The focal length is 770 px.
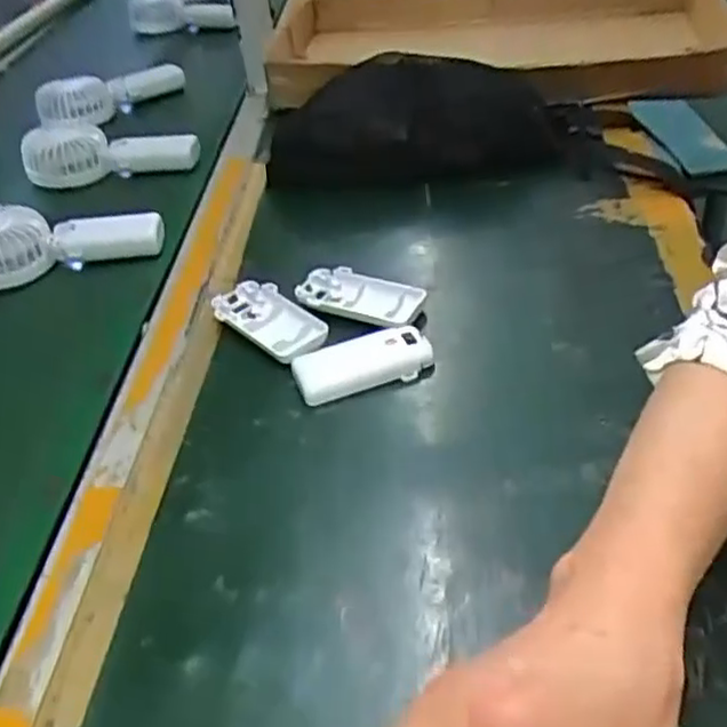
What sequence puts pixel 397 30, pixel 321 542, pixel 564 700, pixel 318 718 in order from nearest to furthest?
pixel 564 700 → pixel 318 718 → pixel 321 542 → pixel 397 30

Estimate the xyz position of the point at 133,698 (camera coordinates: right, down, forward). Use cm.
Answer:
(-10.7, 15.6, 35.6)

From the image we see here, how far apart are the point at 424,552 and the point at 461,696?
0.191 meters

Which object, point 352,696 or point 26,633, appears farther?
point 26,633

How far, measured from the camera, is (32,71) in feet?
4.015

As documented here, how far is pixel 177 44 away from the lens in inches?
52.78

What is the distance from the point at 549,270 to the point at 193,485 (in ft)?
1.049

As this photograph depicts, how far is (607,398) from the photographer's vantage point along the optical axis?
0.494m

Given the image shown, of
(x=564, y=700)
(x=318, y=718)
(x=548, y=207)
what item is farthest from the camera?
(x=548, y=207)

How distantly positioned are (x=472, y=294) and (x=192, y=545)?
0.931 feet

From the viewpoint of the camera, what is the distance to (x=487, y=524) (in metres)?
0.418

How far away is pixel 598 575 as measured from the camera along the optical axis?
0.831ft

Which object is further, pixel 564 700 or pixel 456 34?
pixel 456 34

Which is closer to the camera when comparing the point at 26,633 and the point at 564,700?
the point at 564,700

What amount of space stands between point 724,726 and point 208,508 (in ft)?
0.916

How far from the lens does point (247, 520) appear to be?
43.5cm

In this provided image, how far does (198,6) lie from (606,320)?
1.181 metres

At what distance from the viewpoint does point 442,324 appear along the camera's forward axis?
0.552 m

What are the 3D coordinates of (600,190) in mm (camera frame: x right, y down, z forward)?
(217, -158, 700)

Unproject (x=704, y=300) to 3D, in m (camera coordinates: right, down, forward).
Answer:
(0.154, -0.029, 0.346)

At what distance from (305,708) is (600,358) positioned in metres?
0.305

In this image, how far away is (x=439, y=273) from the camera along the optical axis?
609 millimetres

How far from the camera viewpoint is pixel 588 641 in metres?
0.230
